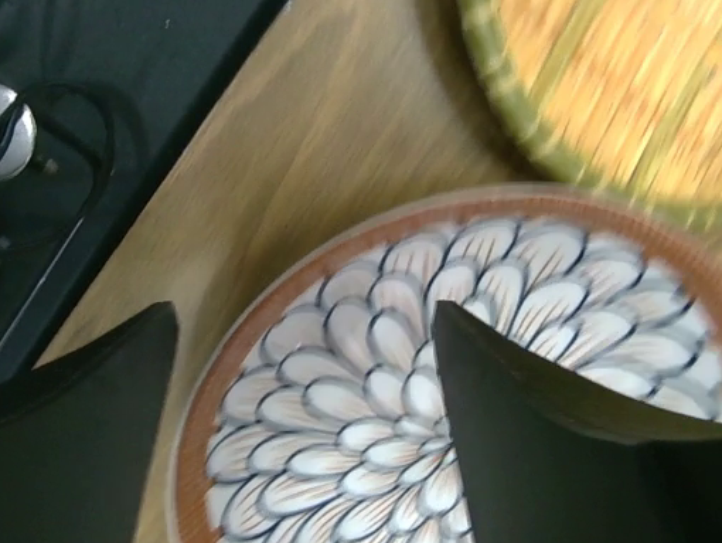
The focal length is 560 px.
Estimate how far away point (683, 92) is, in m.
0.176
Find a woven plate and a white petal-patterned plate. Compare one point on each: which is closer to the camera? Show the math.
Woven plate: pixel (617, 14), depth ≈ 16.8 cm
White petal-patterned plate: pixel (314, 468), depth ≈ 20.5 cm
Compare the depths: 16.8 < 20.5
Closer: woven plate
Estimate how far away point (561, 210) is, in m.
0.162
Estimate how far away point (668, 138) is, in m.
0.178
